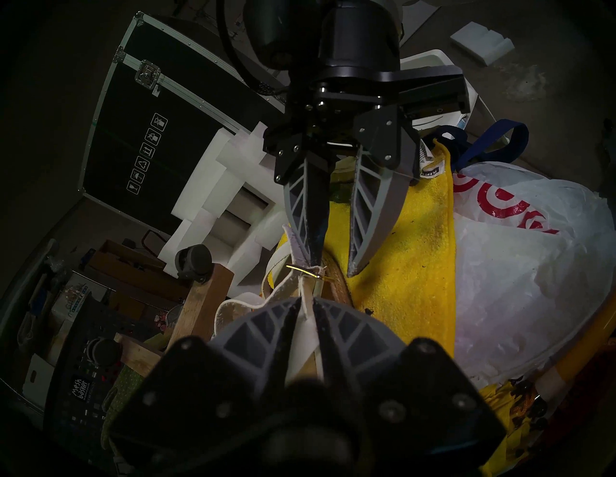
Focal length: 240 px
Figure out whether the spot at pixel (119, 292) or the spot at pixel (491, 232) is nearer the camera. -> The spot at pixel (491, 232).
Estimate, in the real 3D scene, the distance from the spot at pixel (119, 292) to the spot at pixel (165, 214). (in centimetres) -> 108.5 centimeters.
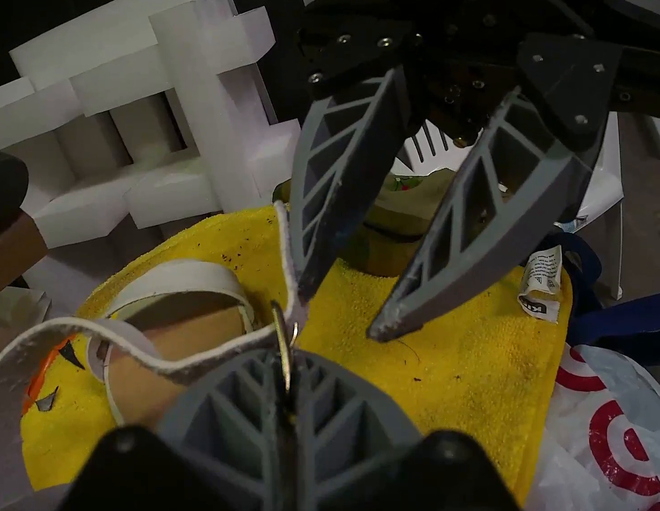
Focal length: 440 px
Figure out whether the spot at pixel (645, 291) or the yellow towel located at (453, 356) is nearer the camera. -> The yellow towel located at (453, 356).
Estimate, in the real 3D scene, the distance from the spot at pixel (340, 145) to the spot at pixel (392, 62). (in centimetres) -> 3.8 centimeters.
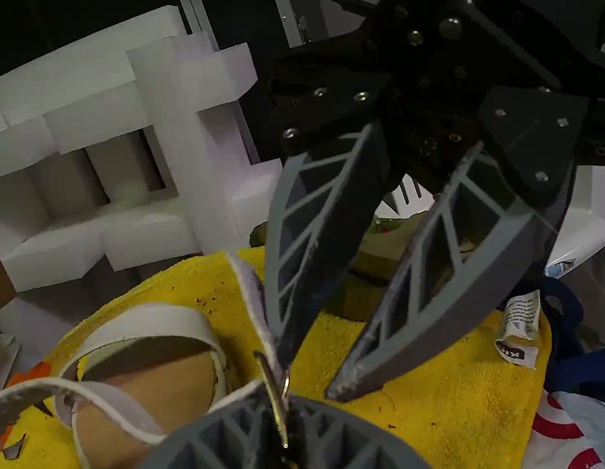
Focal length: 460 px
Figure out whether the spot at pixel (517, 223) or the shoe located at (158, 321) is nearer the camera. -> The spot at pixel (517, 223).
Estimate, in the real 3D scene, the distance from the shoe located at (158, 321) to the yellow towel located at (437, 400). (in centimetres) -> 14.2 centimeters.
